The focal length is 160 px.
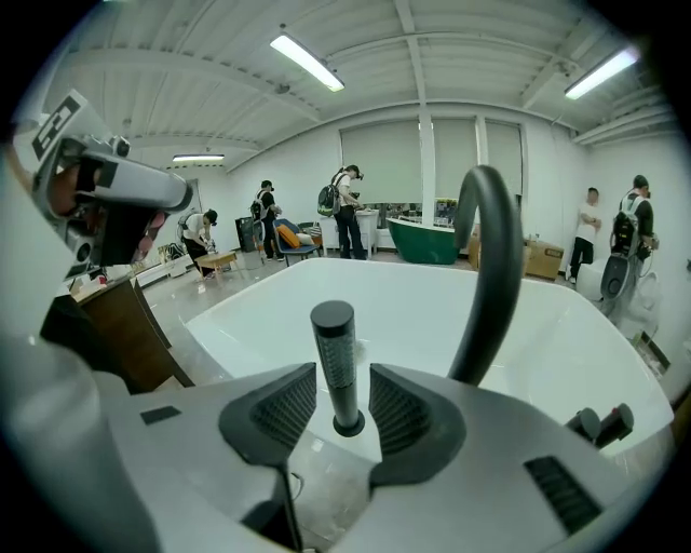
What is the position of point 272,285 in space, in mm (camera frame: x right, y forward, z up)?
(-307, 651, -20)

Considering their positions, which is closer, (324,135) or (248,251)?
(324,135)

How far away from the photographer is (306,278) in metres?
0.767

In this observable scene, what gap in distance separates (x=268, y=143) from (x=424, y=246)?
3.870m

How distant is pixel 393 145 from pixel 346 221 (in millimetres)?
1777

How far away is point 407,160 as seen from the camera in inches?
93.39

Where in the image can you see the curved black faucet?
(491, 259)

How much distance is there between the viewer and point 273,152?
3002mm

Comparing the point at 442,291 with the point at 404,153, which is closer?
the point at 442,291

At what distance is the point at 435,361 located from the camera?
0.632 m

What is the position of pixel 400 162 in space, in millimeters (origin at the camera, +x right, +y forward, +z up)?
(960, 2433, 2096)

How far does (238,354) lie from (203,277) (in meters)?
3.060

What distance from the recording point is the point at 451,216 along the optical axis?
8.212 feet

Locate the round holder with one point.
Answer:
[349,427]

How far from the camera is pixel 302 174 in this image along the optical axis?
3061 mm

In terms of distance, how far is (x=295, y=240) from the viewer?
76.64 inches

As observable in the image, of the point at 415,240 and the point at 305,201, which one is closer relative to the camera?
the point at 415,240

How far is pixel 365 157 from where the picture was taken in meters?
2.573

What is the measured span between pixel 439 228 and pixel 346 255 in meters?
1.495
